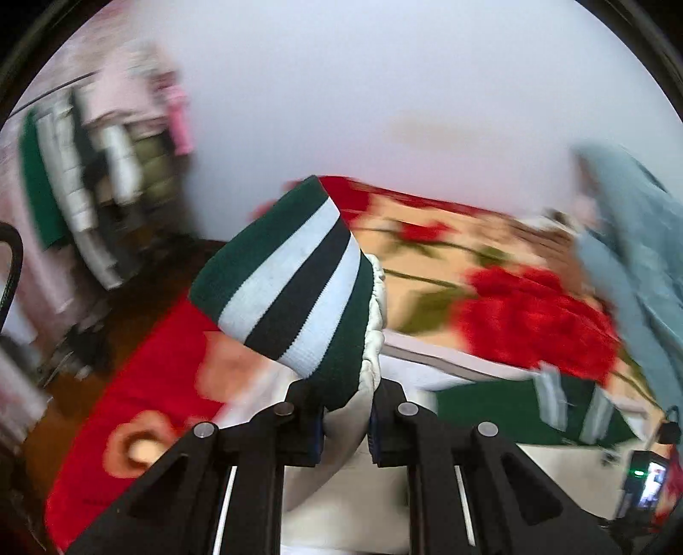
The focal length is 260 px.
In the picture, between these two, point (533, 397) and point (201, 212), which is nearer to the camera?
point (533, 397)

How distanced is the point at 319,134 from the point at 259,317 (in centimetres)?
102.1

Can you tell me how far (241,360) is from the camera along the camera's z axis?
1.224 feet

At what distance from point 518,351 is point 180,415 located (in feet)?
1.834

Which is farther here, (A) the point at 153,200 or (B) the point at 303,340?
(A) the point at 153,200

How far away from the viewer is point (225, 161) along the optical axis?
1092 millimetres

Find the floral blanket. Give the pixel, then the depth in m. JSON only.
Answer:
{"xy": [533, 320], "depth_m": 0.431}

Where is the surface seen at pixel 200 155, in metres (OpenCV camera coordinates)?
(-0.804, -0.735, 1.100)

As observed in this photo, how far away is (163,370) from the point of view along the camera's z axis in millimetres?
336

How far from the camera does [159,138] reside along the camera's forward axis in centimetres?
90.4

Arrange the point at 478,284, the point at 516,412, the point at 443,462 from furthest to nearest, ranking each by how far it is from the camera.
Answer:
the point at 478,284, the point at 516,412, the point at 443,462

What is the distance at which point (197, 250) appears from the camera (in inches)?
64.57

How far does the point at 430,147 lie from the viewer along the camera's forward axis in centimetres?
76.2

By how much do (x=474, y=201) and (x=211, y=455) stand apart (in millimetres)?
979

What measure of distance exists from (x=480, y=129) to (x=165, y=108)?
1436 millimetres

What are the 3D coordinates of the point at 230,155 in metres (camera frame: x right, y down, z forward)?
(-0.586, -0.672, 1.060)

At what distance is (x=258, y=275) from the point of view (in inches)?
2.43

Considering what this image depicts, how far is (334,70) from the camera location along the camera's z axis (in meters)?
0.677
